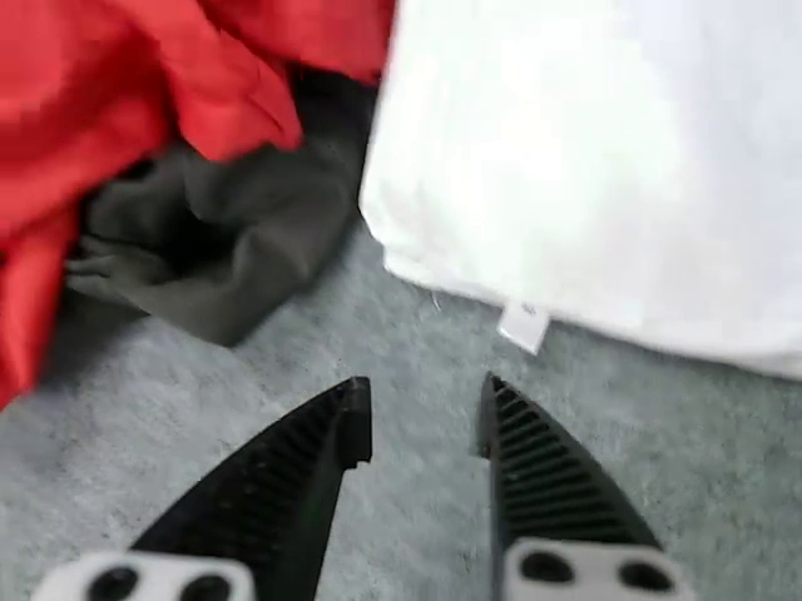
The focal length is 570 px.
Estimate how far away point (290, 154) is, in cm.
18.6
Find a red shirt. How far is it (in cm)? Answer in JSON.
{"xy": [164, 88], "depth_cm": 16.1}
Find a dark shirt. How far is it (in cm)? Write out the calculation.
Location: (214, 239)
Edge pixels: (110, 299), (365, 149)
Apparent size = √((365 - 110)² + (299 - 149)²) = 296 px
Real size ≈ 9.7 cm
Depth = focal length × real size / apparent size = 570 × 9.7 / 296 = 18.7 cm
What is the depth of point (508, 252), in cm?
21.0
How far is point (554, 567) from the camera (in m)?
0.075
